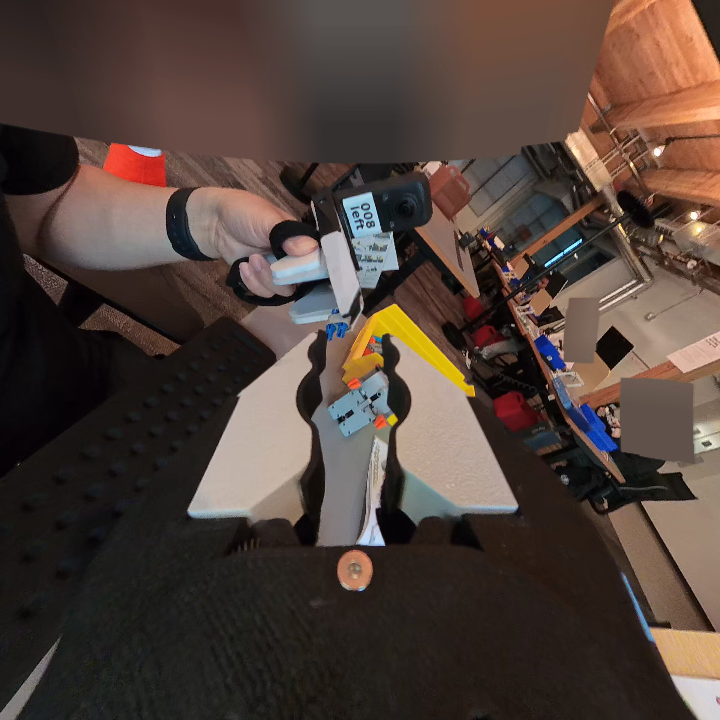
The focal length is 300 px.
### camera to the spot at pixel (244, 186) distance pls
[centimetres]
~213.4 centimetres

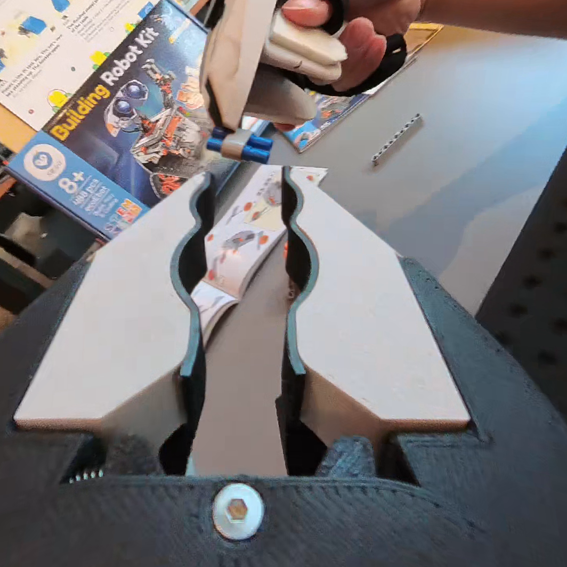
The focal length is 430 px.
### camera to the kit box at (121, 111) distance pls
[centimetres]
~51.0 centimetres

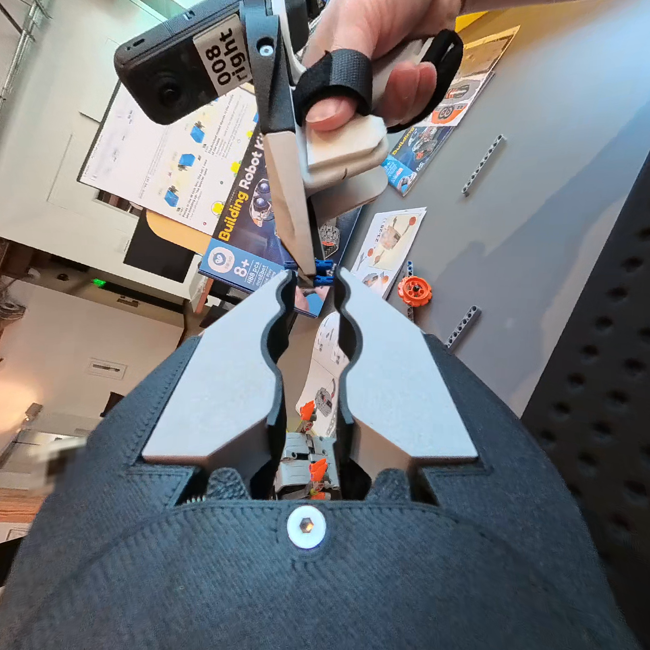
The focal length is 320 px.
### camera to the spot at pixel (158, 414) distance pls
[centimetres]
~7.3 centimetres

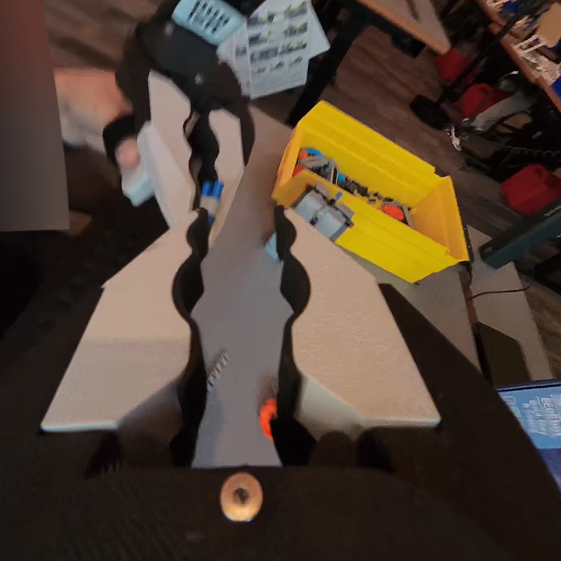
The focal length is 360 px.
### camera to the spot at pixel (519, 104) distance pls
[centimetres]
~323.1 centimetres

